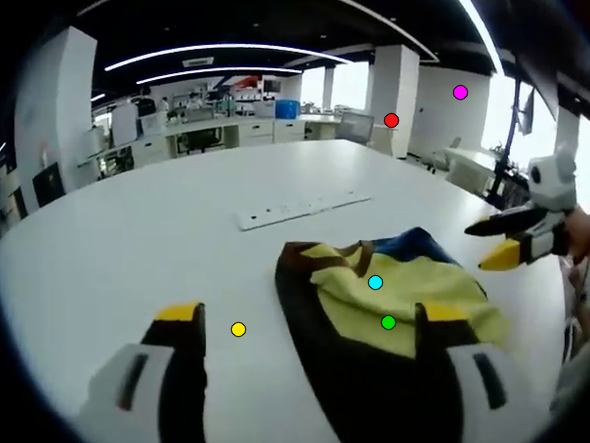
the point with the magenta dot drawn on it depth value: 2727 mm.
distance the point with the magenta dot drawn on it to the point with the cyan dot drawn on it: 5239 mm.
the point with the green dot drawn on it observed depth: 171 mm.
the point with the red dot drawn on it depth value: 3581 mm.
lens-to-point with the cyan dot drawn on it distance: 227 mm.
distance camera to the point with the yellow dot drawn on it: 185 mm.
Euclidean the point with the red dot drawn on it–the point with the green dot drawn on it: 4488 mm.
